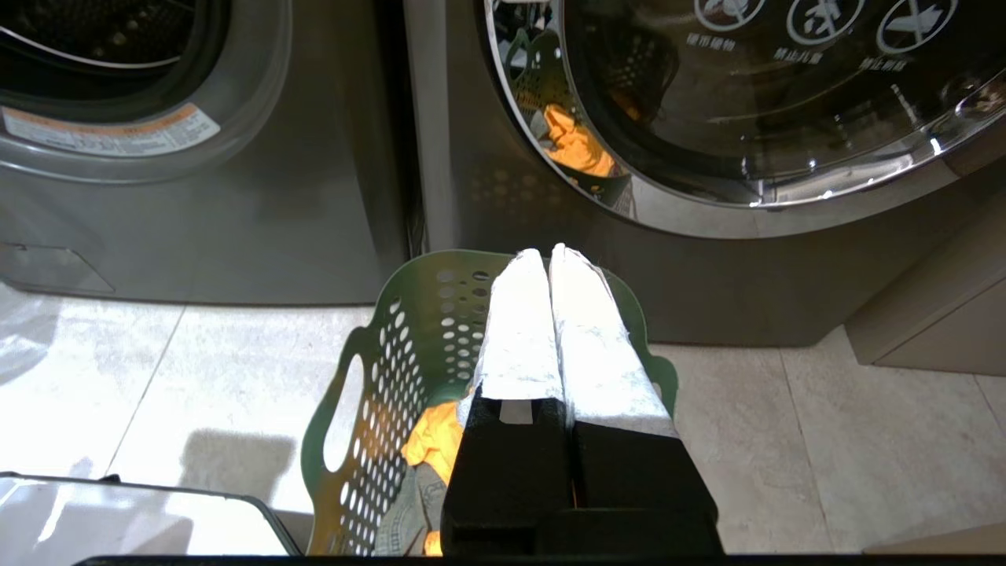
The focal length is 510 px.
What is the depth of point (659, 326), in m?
0.782
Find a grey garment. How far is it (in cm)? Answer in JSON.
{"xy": [410, 520], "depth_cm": 56.3}
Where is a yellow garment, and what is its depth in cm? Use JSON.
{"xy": [578, 152], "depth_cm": 50.9}
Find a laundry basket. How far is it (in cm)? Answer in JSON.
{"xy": [417, 347], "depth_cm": 62.7}
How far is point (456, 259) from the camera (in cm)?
54.9
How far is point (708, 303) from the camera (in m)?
0.729
